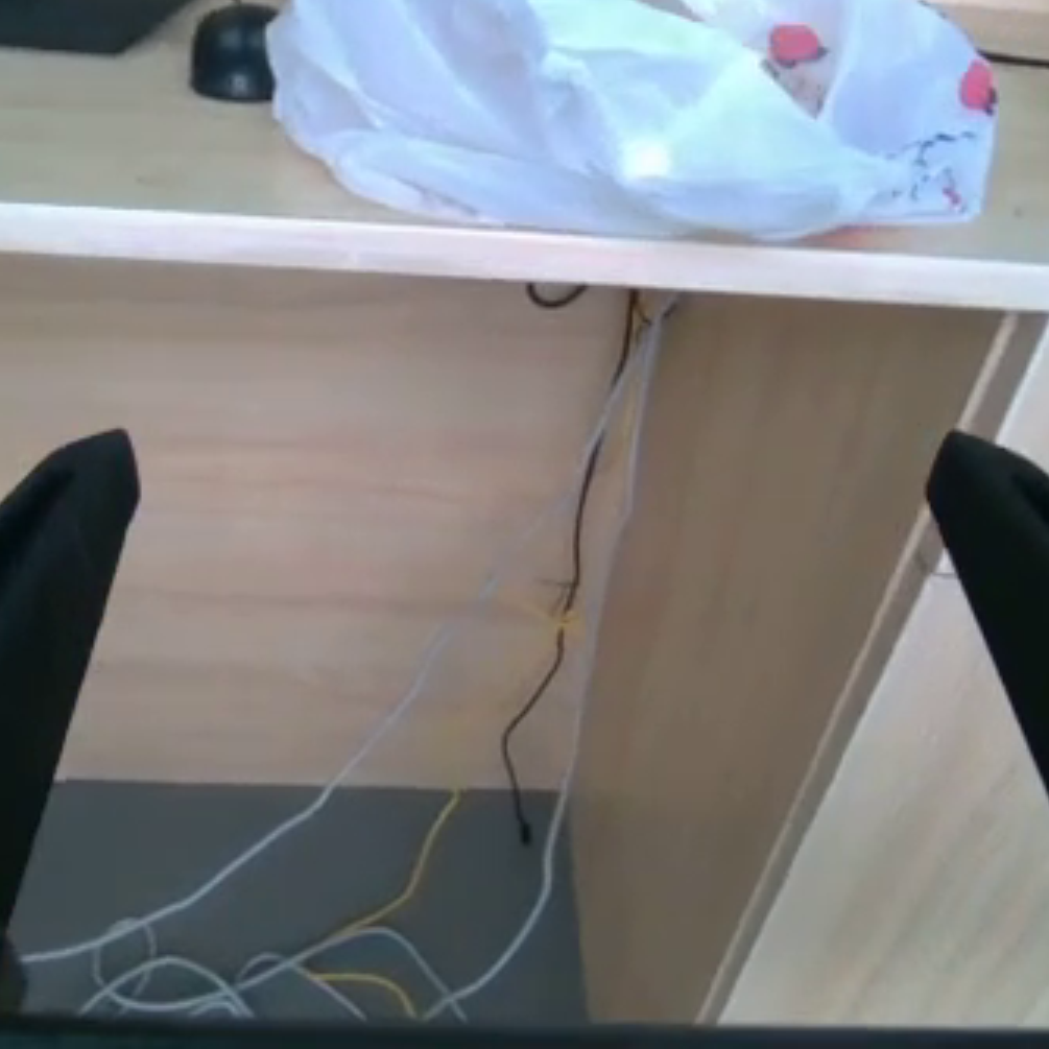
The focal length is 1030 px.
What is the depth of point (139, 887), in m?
1.09
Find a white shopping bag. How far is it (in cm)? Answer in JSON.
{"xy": [756, 104], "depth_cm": 32.0}
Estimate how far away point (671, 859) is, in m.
0.79
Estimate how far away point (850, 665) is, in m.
0.51
